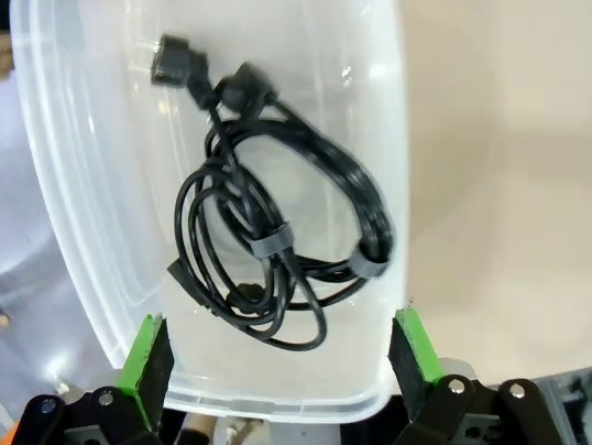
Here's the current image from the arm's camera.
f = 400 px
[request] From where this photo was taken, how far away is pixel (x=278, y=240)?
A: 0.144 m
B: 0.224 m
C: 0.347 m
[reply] B
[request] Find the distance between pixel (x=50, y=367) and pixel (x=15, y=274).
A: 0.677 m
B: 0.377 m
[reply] A
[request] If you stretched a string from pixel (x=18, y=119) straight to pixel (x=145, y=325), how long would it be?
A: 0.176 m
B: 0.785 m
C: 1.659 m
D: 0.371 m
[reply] C
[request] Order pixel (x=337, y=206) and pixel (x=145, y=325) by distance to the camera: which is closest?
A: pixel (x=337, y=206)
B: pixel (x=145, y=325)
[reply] B
